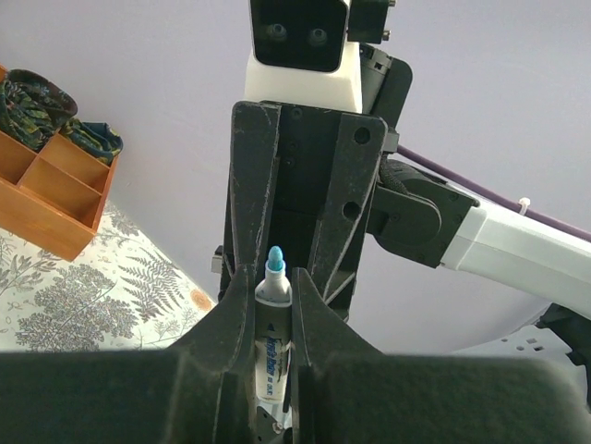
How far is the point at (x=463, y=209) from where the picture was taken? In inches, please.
10.9 inches.

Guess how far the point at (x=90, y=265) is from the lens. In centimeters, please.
46.1 centimeters.

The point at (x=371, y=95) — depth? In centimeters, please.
25.4 centimeters.

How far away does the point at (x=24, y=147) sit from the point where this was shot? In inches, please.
17.4 inches.

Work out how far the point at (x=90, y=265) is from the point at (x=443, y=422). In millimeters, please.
502 millimeters.

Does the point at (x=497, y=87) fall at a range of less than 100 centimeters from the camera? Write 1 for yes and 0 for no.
1

